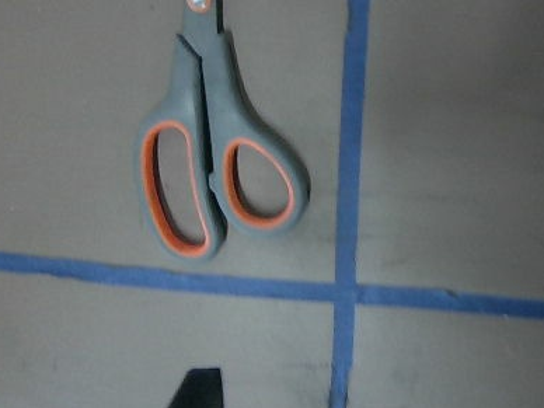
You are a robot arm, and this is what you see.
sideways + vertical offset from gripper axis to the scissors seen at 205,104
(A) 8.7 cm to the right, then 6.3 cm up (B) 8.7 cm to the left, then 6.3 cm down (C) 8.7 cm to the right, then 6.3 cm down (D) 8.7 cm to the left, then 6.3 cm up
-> D
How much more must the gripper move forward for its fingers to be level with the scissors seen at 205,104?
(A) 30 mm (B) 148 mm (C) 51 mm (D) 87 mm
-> B
